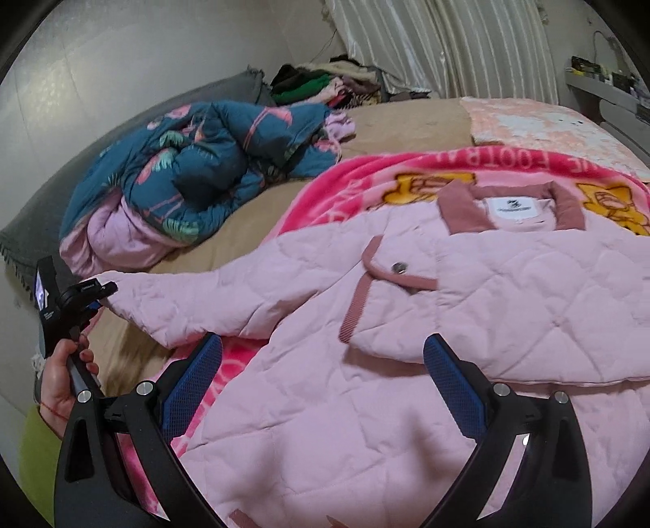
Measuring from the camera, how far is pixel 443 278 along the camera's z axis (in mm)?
199

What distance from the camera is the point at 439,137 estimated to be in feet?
2.060

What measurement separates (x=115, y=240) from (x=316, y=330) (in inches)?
27.82

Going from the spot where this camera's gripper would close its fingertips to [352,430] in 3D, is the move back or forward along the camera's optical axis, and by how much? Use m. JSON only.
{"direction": "forward", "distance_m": 0.030}

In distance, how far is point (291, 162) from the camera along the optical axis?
679 millimetres

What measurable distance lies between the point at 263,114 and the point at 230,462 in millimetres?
754

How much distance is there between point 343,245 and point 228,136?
21.08 inches

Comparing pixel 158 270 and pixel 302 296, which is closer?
pixel 302 296

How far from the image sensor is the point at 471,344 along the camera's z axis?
0.491 ft

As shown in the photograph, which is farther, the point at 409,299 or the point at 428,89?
the point at 428,89

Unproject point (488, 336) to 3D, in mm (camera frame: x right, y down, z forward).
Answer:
(121, 51, 148)

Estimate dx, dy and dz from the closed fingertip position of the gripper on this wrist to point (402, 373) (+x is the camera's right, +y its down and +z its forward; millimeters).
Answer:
(64, 51, 55)

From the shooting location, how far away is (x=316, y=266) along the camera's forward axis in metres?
0.303

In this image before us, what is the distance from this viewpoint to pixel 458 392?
0.073 m

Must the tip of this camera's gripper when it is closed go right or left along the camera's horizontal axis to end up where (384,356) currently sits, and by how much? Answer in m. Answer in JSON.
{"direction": "right", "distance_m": 0.045}

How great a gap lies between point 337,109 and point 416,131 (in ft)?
3.817

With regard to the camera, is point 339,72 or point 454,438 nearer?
point 454,438

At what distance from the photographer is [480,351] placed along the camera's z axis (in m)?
0.144

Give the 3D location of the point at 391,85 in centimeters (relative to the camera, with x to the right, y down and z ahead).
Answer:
(65.7, -176.5, 189.0)

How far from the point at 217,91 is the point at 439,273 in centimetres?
186.4

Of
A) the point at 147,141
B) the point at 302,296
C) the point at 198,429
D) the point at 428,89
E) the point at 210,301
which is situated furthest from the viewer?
the point at 428,89

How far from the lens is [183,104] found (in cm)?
113.8

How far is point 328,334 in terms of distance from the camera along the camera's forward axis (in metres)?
0.234

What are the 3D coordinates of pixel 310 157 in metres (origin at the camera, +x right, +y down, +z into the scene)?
(-0.038, -0.312, 0.669)

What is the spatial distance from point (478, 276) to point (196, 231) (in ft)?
2.058

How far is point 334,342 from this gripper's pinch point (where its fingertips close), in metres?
0.102

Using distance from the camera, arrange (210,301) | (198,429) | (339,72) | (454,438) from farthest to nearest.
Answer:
(339,72), (210,301), (198,429), (454,438)
